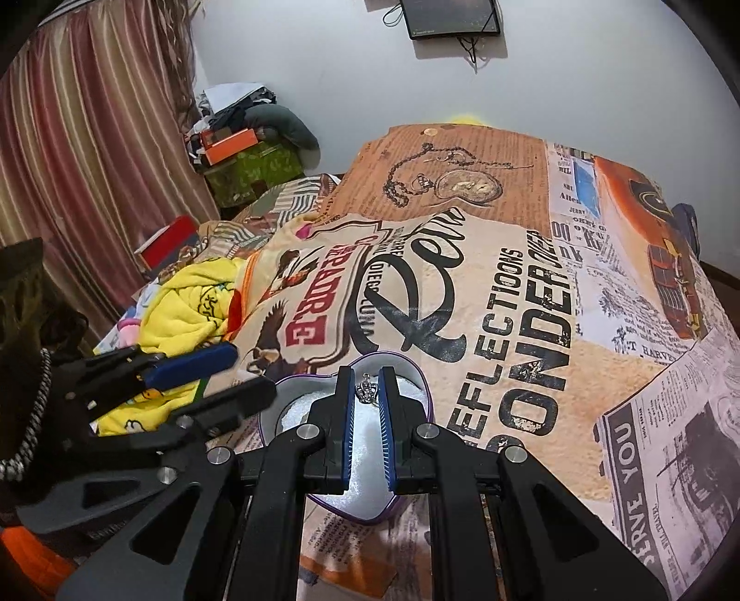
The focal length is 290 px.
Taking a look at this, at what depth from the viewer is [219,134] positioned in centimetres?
119.1

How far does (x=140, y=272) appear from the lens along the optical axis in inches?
52.71

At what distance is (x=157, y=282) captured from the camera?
2.385 ft

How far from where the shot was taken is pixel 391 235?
381 millimetres

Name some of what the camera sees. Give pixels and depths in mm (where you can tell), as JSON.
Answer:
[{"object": "small silver crown-shaped ring", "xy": [367, 393]}, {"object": "box", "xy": [418, 375], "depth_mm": 156}]

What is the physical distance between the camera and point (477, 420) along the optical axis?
0.522ft

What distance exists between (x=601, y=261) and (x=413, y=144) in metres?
0.456

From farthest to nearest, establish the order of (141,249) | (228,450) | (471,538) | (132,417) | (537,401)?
(141,249), (132,417), (537,401), (228,450), (471,538)

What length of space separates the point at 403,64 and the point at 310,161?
2.855ft

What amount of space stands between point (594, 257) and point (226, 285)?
0.574m

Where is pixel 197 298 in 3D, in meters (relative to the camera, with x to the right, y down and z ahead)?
(-0.280, -0.013, 0.432)

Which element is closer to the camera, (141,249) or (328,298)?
(328,298)

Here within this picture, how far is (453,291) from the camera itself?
0.721 ft

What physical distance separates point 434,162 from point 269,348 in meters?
0.493

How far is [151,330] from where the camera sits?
0.408 meters

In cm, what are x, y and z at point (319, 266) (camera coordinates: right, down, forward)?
(-4.6, -4.4, 31.4)

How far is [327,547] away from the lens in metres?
0.117

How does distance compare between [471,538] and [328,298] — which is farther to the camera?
[328,298]
